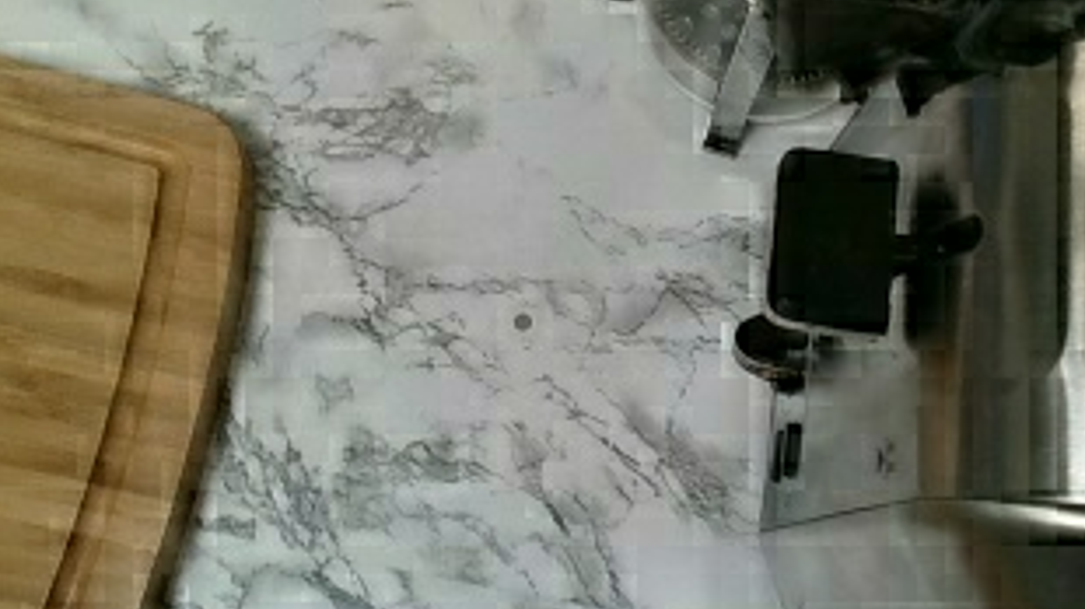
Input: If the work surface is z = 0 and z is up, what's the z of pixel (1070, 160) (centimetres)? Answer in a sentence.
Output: Its height is 18.1 cm.
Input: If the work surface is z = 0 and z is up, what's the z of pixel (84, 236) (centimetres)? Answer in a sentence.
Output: Its height is 1.9 cm.
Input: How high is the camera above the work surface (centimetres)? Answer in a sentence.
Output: The camera is at 36.5 cm.
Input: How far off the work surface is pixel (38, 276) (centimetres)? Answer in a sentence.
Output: Its height is 1.9 cm.
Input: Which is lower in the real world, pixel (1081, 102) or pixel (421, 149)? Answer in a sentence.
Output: Pixel (421, 149) is lower.
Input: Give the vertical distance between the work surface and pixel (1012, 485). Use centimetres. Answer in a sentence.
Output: Its height is 17.0 cm.
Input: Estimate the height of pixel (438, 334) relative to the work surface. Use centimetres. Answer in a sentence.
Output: Its height is 0.0 cm.
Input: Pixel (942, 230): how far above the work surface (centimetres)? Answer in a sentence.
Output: It's 16.0 cm up.
